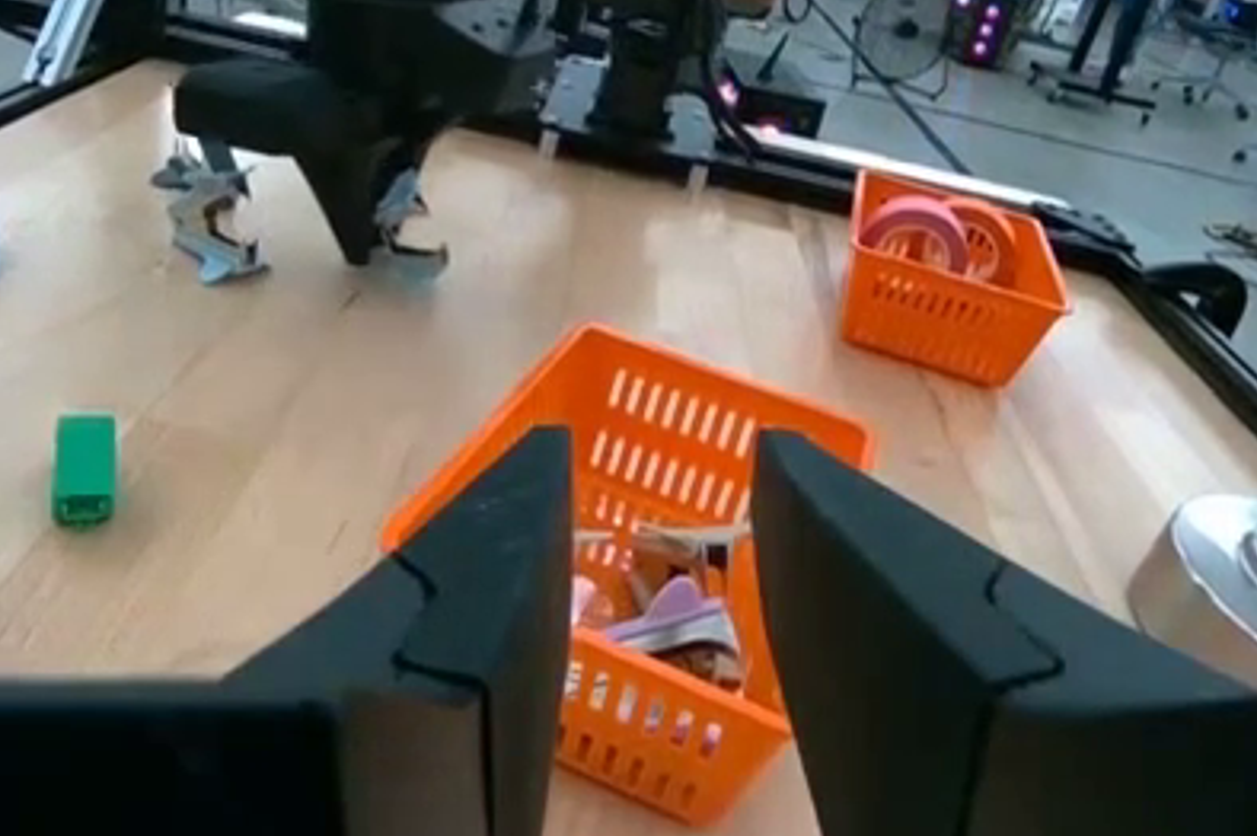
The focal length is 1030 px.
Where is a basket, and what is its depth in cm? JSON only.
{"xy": [958, 323], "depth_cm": 52.2}
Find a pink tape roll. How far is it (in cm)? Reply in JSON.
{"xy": [910, 228], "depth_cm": 58.5}
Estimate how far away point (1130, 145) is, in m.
3.83
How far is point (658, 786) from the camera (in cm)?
26.1
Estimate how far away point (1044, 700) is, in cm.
5.5
